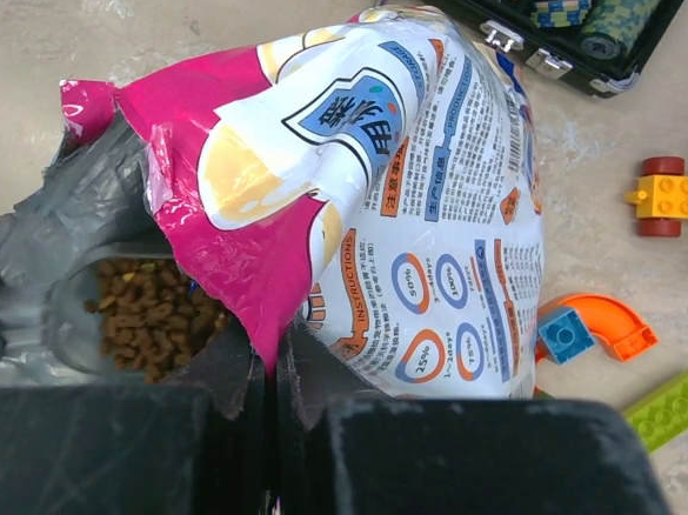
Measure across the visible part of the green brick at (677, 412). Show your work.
True span: about 3.8 cm
Opposite edges: (661, 386), (687, 427)
Span in pixels = sqrt((687 - 661)^2 + (427 - 386)^2) = 49 px
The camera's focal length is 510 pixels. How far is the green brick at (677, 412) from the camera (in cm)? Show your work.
Depth = focal length * true span / span in pixels = 510 * 3.8 / 49 = 39.6 cm
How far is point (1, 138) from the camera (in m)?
0.436
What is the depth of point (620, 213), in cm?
40.9
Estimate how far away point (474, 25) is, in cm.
39.8
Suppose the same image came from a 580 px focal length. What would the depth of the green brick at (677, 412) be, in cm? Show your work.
Depth = focal length * true span / span in pixels = 580 * 3.8 / 49 = 45.0 cm
